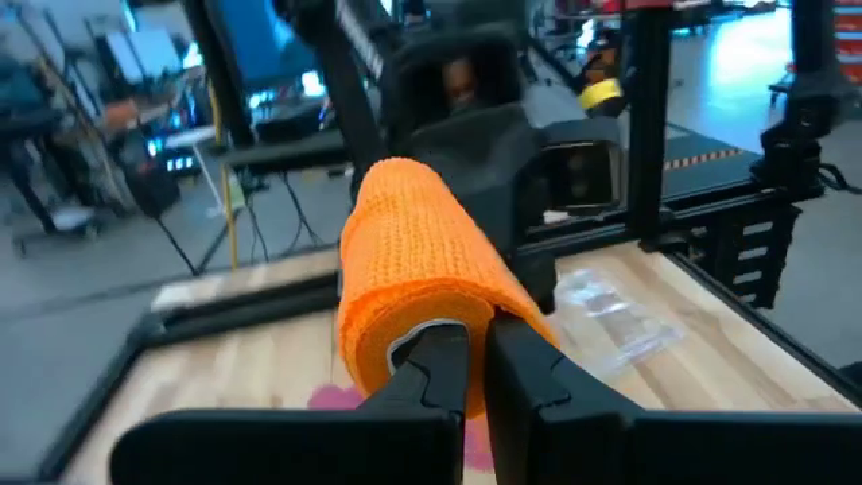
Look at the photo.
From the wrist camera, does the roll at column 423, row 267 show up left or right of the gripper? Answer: The roll at column 423, row 267? left.
